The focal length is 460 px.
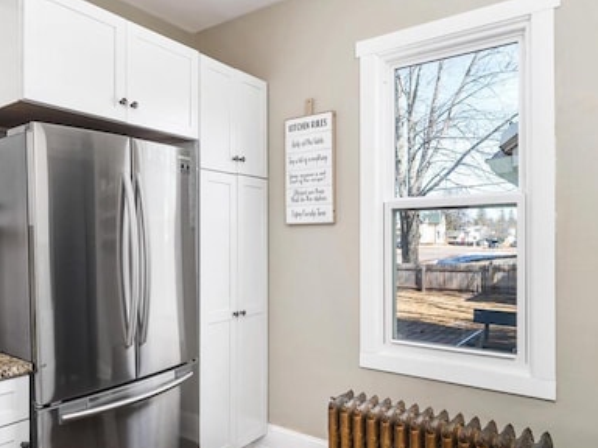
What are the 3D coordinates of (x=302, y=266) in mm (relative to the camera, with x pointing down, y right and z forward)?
(263, 13, 2828)

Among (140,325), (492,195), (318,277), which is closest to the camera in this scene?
(140,325)

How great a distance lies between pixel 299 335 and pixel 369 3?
6.42 feet

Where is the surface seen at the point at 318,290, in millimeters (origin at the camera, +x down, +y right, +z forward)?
(397, 105, 2774)

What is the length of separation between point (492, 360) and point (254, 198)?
154cm

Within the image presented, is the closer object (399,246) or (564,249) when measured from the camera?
(564,249)

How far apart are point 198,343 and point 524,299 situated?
1588 mm

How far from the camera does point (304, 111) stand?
284 cm

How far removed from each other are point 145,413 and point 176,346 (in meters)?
0.33

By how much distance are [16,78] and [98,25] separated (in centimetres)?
45

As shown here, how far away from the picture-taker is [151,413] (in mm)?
2000

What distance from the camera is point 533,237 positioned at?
7.18 feet

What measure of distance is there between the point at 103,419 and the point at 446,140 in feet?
6.98

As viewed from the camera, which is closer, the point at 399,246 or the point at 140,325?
the point at 140,325

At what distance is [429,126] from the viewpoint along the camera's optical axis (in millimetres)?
2585

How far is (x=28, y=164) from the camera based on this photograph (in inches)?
63.3

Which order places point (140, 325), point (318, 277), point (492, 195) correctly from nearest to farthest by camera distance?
point (140, 325)
point (492, 195)
point (318, 277)

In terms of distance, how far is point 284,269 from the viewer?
2.89 meters

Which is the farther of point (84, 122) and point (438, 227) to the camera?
point (438, 227)

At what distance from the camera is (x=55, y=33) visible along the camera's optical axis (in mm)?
1739

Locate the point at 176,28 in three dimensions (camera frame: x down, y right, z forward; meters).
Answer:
(-1.38, -0.87, 3.18)

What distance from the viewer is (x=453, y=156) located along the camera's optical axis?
98.7 inches

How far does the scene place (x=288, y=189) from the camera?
2.85 m
